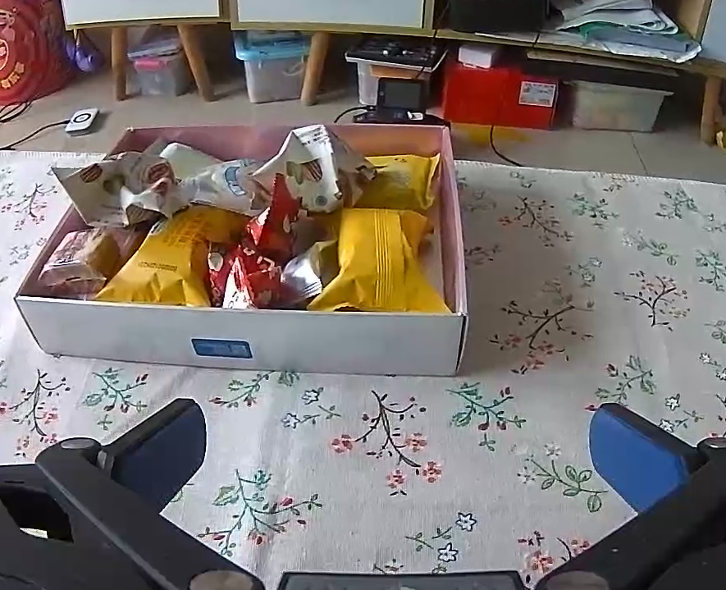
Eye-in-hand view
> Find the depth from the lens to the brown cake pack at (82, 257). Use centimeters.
32.1
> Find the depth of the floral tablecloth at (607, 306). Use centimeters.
36.8
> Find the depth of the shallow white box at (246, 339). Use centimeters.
30.9
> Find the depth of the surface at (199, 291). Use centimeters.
32.0
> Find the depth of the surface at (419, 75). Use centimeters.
112.8
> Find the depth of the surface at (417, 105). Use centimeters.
100.4
